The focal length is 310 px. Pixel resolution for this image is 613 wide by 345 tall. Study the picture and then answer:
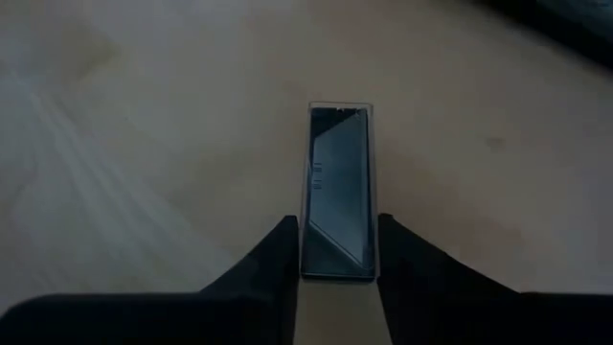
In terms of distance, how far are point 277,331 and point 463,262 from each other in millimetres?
98

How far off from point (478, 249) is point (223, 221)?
10.9 cm

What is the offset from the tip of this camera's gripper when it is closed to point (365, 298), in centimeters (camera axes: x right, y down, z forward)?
(1.2, 3.0, 1.2)

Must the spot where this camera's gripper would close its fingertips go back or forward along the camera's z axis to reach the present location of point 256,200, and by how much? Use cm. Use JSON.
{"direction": "forward", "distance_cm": 2.5}

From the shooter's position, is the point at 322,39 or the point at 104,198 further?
the point at 322,39

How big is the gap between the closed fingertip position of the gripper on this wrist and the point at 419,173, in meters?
0.057

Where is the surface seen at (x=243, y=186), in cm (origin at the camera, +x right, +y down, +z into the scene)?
(-2.9, 0.5, 13.6)

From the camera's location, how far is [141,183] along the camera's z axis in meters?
0.133

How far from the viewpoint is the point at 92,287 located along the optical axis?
11.6 cm

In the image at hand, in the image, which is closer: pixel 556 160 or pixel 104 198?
pixel 104 198

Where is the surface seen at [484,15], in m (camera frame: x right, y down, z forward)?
(0.109, -0.099, 0.192)

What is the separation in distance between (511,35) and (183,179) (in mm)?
204

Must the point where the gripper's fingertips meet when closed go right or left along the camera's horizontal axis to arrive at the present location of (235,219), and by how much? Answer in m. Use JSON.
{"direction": "left", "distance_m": 0.042}

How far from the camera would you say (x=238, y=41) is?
169 mm

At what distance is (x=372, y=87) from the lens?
0.534ft

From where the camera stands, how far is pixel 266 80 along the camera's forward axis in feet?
0.525

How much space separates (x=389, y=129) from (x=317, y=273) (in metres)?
0.090

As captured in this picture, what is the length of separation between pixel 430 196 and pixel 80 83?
17.7cm

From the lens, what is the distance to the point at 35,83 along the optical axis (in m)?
0.149

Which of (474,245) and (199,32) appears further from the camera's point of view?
(199,32)

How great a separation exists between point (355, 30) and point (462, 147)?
0.089 meters

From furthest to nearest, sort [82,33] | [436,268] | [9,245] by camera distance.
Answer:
[82,33], [9,245], [436,268]

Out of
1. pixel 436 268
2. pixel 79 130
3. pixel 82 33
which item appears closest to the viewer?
pixel 436 268

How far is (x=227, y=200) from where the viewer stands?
0.436 feet

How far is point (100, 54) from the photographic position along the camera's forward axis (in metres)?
0.159

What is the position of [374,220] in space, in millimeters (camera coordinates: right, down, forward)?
(21, 15, 99)

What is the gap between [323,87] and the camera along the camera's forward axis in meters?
0.161
